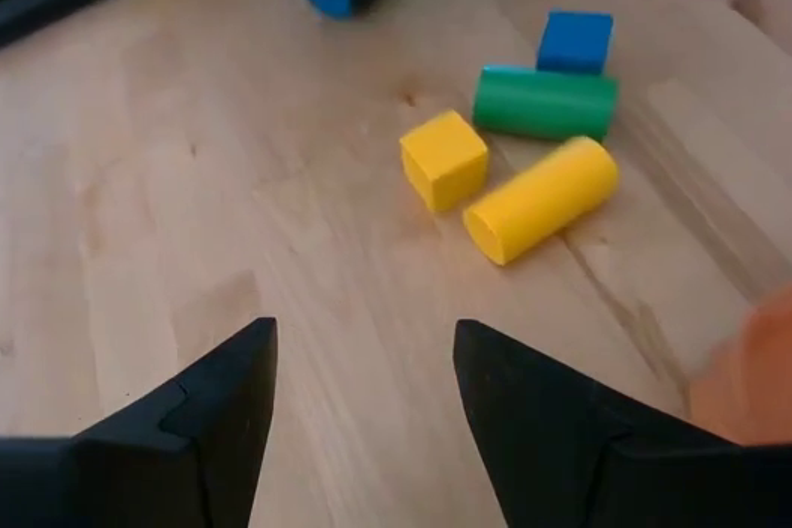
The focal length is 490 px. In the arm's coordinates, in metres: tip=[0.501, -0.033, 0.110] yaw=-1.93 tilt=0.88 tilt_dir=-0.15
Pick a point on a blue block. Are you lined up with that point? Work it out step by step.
Blue block: pixel (573, 48)
Where the gripper would land, going straight down: (413, 431)
Offset right in the image ≈ 0.091 m
Offset up in the image ≈ 0.159 m
Image right, in the arm's axes = (cos(yaw), sin(yaw)) = (cos(-1.93), sin(-1.93)) = (-0.352, -0.936)
Image up, in the arm's axes = (-sin(yaw), cos(yaw)) = (0.936, -0.352)
Move = offset right * image right + offset up * image up = 0.091 * (-0.352, -0.936) + 0.159 * (0.936, -0.352) = (0.117, -0.141) m
New position = tip + move = (0.501, -0.033) + (0.117, -0.141) = (0.618, -0.174) m
Length of the move = sqrt(0.117^2 + (-0.141)^2) = 0.183 m
Lined up (within 0.02 m)? 0.183 >= 0.02, so no
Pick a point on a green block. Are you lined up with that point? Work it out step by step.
Green block: pixel (534, 104)
Where the gripper would land, going straight down: (413, 431)
Offset right in the image ≈ 0.070 m
Offset up in the image ≈ 0.135 m
Image right, in the arm's axes = (cos(yaw), sin(yaw)) = (cos(-1.93), sin(-1.93)) = (-0.352, -0.936)
Image up, in the arm's axes = (-sin(yaw), cos(yaw)) = (0.936, -0.352)
Move = offset right * image right + offset up * image up = 0.070 * (-0.352, -0.936) + 0.135 * (0.936, -0.352) = (0.102, -0.113) m
New position = tip + move = (0.501, -0.033) + (0.102, -0.113) = (0.603, -0.146) m
Length of the move = sqrt(0.102^2 + (-0.113)^2) = 0.152 m
Lined up (within 0.02 m)? 0.152 >= 0.02, so no
